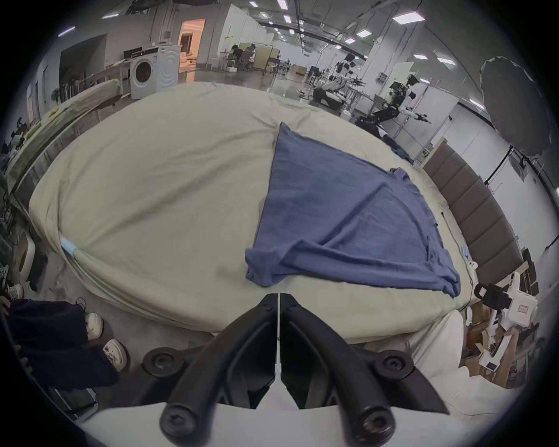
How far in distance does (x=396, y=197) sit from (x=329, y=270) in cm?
39.2

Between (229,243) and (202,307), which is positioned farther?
(229,243)

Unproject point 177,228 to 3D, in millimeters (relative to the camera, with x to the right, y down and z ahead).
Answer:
(-136, 6, 193)

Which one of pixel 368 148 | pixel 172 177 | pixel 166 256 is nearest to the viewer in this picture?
pixel 166 256

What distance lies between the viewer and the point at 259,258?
19.0 centimetres

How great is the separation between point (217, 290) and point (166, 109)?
611 millimetres

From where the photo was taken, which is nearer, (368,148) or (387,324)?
(387,324)

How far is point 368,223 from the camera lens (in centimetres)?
30.9

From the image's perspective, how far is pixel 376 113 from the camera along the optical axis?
1988 mm

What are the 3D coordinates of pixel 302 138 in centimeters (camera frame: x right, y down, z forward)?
(7.0, -25.8, 45.1)

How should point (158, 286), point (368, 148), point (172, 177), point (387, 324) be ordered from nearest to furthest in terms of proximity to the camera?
point (158, 286), point (387, 324), point (172, 177), point (368, 148)

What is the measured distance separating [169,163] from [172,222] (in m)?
0.139

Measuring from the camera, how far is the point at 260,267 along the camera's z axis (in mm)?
188

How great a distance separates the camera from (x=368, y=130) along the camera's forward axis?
82.26 inches

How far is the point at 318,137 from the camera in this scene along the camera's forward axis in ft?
1.680

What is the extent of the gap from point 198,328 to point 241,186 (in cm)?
22.1

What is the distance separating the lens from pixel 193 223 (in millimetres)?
205

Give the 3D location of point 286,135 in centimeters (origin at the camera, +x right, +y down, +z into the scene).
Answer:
(2.0, -24.4, 41.3)

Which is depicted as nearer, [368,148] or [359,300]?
[359,300]

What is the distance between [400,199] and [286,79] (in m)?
6.541

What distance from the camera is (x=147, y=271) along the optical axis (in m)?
0.149

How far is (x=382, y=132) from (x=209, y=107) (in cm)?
267.8

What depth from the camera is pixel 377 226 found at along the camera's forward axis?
31.4 centimetres
